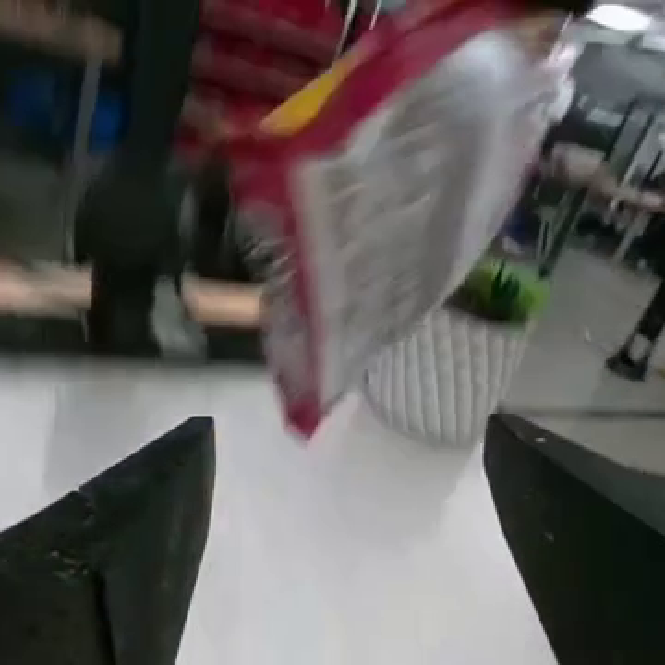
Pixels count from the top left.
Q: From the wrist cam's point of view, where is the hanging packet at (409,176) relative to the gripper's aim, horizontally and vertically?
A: Getting the TCP in line with the hanging packet at (409,176) takes 0.016 meters to the right and 0.042 meters up.
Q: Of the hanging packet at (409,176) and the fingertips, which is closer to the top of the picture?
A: The hanging packet at (409,176) is closer to the top edge than the fingertips.
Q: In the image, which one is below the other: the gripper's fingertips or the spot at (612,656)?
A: The spot at (612,656) appears below the gripper's fingertips in the image.
